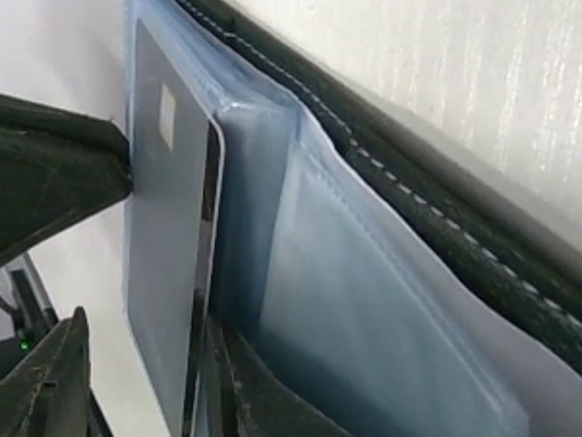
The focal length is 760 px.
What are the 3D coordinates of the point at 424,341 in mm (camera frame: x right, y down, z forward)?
(16, 15, 96)

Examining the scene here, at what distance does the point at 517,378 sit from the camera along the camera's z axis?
8.5 centimetres

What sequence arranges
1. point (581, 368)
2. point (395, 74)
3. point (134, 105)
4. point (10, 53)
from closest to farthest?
point (581, 368) < point (395, 74) < point (134, 105) < point (10, 53)

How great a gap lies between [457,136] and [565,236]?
0.018 metres

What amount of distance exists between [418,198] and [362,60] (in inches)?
0.91

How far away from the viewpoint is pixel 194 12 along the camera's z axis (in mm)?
147

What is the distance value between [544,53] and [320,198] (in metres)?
0.041

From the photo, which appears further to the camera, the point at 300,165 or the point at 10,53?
the point at 10,53

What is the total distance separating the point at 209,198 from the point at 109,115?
0.119 meters

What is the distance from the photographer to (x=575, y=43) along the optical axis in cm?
7.7

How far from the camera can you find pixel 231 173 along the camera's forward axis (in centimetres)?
12.3

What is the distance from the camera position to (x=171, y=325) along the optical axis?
0.530 ft

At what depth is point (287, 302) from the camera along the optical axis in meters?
0.127

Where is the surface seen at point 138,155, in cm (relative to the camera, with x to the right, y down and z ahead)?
(-3.5, -1.4, 17.1)

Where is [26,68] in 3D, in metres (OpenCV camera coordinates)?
(-0.128, -0.073, 0.356)

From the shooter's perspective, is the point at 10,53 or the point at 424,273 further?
the point at 10,53

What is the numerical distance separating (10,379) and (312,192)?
0.052 meters

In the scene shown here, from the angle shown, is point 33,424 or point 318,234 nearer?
point 33,424

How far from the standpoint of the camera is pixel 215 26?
13.9 cm

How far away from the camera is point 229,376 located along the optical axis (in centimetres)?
11.1

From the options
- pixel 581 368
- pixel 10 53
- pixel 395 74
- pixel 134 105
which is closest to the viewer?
pixel 581 368

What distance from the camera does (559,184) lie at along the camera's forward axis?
0.082 m
